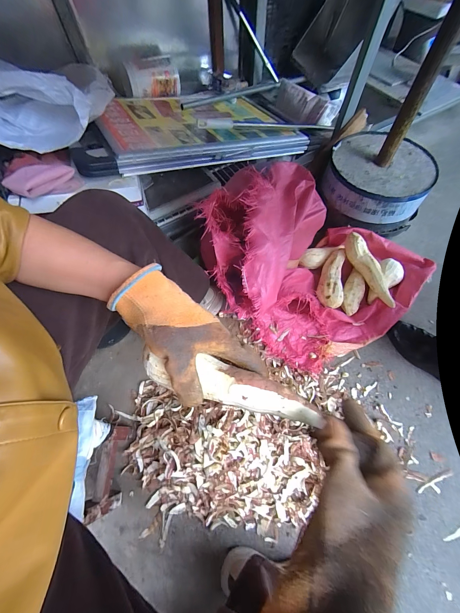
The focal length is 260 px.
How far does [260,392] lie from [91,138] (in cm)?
100.1

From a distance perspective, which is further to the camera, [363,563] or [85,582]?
[85,582]

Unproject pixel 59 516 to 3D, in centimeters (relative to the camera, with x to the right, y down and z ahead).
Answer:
(-12.8, 15.8, 19.4)

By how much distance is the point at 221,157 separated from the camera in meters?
0.77

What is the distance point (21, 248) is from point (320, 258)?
79.2 centimetres

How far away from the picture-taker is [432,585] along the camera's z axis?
54.5 cm

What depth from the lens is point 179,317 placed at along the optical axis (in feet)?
0.90

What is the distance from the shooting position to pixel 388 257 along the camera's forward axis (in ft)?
2.91

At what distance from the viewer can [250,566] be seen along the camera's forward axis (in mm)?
443

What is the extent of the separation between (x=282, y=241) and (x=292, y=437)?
19.45 inches

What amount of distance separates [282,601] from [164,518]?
1.795ft

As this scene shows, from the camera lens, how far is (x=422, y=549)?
57.3 cm

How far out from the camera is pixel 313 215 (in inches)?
28.49

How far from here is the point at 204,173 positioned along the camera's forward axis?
2.890 feet

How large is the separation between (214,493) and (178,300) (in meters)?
0.53

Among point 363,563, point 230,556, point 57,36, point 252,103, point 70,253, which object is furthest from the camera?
point 252,103

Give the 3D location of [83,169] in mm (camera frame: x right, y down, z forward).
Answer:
(-357, -334, 629)

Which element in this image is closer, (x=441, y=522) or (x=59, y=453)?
(x=59, y=453)

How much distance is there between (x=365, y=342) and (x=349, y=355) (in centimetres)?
6.5

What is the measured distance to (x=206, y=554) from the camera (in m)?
0.58

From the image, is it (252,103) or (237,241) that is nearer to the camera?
(237,241)

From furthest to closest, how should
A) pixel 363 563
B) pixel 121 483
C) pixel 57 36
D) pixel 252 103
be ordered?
pixel 252 103, pixel 57 36, pixel 121 483, pixel 363 563

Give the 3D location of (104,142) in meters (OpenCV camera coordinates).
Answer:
(-0.343, -0.451, 0.707)
